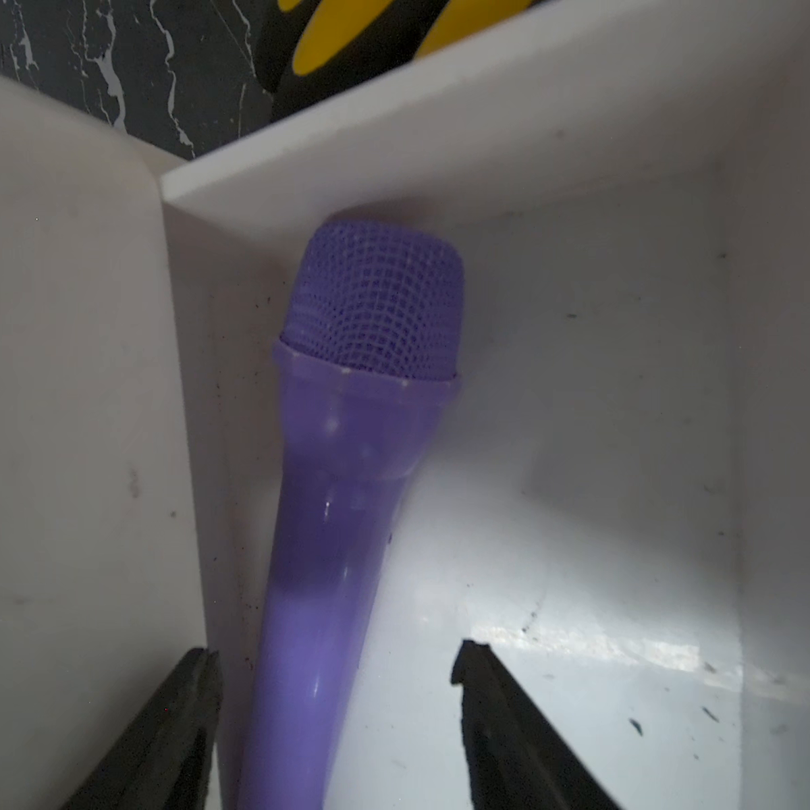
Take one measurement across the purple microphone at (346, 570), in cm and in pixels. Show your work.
Real span ≈ 15.8 cm
Edge pixels: (330, 768), (377, 223)
Span in the image = √((377 − 330)² + (768 − 223)²) = 547 px
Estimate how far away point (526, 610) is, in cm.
14.5
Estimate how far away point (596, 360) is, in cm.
12.8
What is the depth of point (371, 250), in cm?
10.3
